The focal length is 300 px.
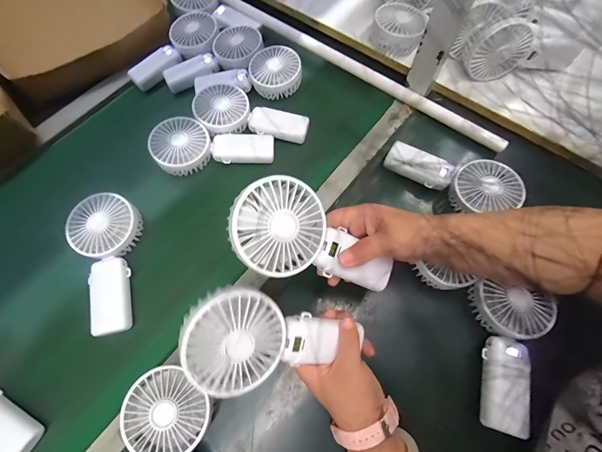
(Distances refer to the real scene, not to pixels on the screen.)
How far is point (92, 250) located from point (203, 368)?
25.7 centimetres

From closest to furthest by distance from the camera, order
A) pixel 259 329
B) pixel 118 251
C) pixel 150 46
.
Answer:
pixel 259 329 → pixel 118 251 → pixel 150 46

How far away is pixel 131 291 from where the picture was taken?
16.19 inches

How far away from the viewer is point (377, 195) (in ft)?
1.490

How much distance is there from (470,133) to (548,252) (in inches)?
8.65

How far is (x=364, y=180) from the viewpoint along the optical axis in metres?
0.453

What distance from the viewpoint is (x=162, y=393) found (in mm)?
315

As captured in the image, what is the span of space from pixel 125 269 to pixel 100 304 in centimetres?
5.0

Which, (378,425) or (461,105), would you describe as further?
(461,105)

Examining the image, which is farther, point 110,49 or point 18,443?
point 110,49

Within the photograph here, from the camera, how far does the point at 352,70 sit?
0.529 meters

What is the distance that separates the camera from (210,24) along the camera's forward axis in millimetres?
545

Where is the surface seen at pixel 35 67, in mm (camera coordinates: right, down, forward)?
(-441, -263, 505)

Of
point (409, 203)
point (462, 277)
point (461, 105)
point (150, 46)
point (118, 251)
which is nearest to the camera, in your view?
point (462, 277)

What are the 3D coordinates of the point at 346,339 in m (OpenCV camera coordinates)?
(0.046, 0.114, 0.306)

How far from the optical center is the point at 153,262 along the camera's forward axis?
442mm

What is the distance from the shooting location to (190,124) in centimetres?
46.5

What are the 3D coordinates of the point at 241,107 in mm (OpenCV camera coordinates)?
(-94, -188, 482)

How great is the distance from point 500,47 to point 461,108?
0.093m

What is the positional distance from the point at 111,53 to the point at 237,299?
1.716 feet

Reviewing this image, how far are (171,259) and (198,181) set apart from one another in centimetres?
12.7

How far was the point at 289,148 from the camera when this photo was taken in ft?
1.625

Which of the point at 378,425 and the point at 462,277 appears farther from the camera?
the point at 462,277
